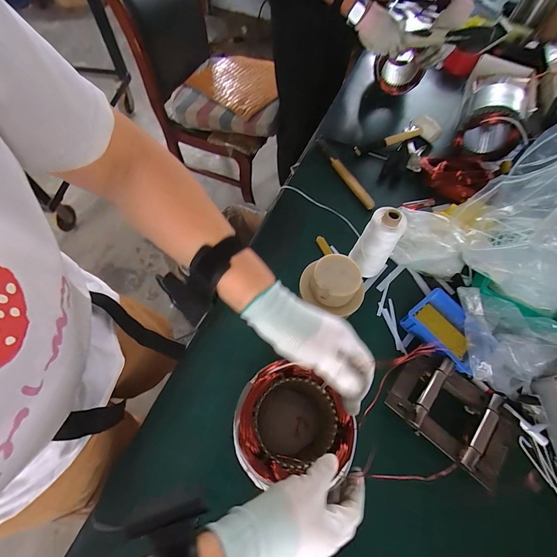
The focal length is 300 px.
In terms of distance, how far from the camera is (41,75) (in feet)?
0.686

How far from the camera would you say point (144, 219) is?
314 mm

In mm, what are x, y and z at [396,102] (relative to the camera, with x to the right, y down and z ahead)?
(375, -559, 952)

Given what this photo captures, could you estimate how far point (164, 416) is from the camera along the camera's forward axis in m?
0.546

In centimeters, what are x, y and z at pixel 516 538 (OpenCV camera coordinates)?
(37.1, 40.5, 46.8)

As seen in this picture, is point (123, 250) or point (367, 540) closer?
point (367, 540)

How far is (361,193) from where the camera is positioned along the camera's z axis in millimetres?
770

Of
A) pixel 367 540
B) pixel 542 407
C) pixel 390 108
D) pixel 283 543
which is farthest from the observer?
pixel 390 108

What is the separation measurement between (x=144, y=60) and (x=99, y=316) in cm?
118.7

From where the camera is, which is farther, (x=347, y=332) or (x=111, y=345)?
(x=111, y=345)

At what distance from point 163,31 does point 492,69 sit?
1.358 m

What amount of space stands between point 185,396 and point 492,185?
28.52 inches

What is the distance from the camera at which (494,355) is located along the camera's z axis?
548 mm

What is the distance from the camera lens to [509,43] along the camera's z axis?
3.458ft

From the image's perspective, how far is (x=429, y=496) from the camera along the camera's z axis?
1.668 feet

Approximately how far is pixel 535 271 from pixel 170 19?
1705 millimetres

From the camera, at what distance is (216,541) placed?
24.9 cm

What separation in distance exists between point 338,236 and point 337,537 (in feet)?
2.013

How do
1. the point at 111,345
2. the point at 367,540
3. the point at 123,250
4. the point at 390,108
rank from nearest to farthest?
the point at 111,345 < the point at 367,540 < the point at 390,108 < the point at 123,250

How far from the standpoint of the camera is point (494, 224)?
24.46 inches

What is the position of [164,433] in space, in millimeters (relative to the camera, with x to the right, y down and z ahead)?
(-204, 277, 537)

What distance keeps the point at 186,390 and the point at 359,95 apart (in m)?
1.027

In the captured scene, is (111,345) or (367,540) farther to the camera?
(367,540)
